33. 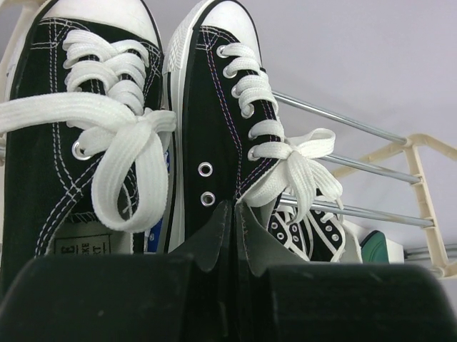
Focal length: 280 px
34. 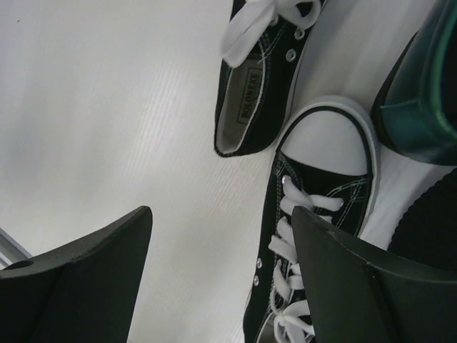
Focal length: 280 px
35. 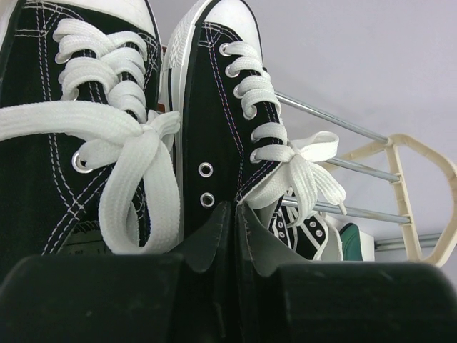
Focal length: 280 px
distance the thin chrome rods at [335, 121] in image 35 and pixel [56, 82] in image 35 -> 30.7cm
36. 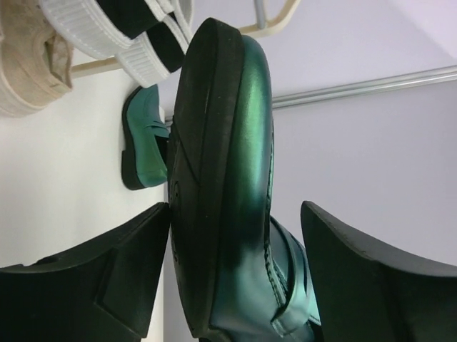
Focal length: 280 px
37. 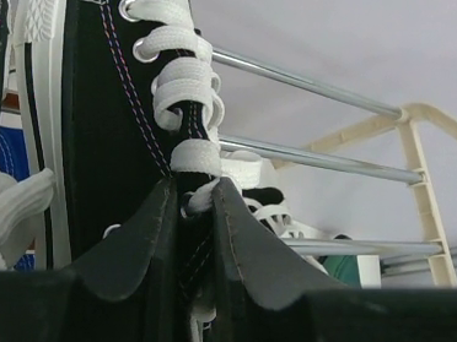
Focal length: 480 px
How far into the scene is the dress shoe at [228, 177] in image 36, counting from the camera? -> 9.7cm
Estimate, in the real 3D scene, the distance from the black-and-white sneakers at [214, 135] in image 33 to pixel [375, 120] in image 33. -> 37.4cm
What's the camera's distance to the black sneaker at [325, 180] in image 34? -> 21.2cm
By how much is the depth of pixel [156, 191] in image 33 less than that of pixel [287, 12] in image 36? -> 23.9cm
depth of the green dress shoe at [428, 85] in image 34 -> 14.2cm
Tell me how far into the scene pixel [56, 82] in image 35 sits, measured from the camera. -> 12.3cm
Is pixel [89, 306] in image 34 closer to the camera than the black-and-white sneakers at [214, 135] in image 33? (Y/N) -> Y
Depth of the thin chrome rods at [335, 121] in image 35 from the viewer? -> 34.8cm
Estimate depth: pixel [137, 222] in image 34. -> 12.1cm
